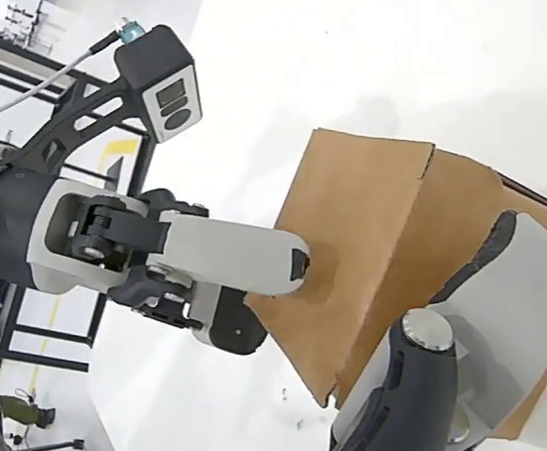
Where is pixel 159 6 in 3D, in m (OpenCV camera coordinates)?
(-0.750, -1.414, 2.938)

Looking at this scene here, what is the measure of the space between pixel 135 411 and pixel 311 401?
0.226 metres

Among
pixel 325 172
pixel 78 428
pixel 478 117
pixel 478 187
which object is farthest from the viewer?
pixel 78 428

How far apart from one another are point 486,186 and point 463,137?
0.106 m

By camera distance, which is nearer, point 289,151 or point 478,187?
point 478,187

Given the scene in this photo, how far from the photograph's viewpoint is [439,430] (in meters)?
0.075

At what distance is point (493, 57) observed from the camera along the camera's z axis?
235 millimetres

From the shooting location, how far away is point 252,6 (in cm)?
46.0

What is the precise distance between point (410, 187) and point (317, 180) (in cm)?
5.1

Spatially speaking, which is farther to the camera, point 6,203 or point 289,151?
point 289,151

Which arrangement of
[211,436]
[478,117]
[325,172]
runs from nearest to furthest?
[325,172]
[478,117]
[211,436]

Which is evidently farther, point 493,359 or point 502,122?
point 502,122

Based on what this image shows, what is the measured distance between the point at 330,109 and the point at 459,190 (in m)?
0.198

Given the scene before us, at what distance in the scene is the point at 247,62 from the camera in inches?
17.16

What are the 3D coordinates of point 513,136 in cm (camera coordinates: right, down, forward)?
(10.2, -3.8, 21.8)

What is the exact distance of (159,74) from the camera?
0.225 metres

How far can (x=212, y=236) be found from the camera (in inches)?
6.26

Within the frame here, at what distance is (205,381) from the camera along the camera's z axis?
14.20 inches

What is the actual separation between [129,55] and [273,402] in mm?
216

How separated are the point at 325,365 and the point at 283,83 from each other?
0.274 m

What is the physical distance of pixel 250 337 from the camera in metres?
0.254

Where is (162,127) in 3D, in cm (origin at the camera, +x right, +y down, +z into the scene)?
(-6.4, -5.4, 26.1)

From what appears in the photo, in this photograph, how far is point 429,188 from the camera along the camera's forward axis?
13.5cm
